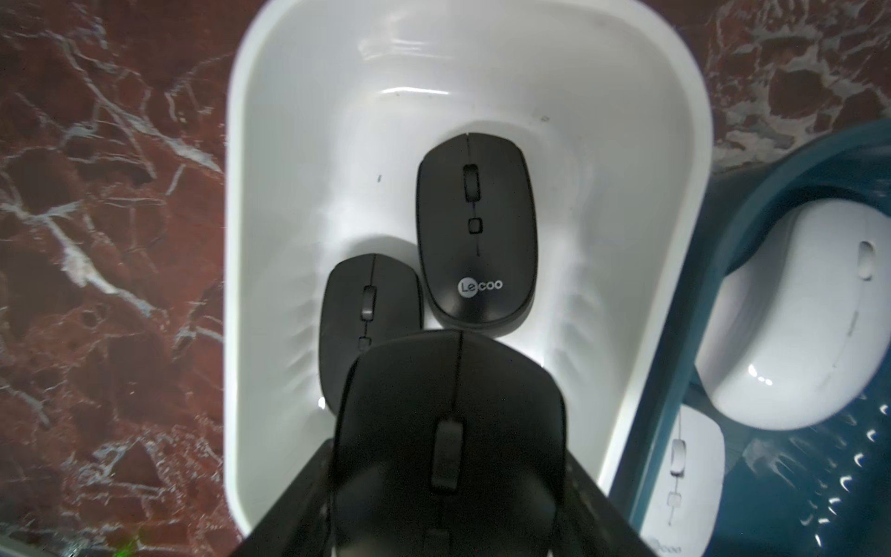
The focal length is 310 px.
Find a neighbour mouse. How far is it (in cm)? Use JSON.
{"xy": [447, 480], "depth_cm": 7.0}
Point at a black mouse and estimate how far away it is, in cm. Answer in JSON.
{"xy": [478, 238], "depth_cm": 14.6}
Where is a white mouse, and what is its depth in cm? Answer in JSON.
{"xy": [796, 339], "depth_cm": 14.0}
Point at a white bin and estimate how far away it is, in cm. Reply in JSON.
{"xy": [360, 80], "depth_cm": 15.4}
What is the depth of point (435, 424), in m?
0.072
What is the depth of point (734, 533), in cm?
19.2
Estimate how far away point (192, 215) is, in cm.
19.1
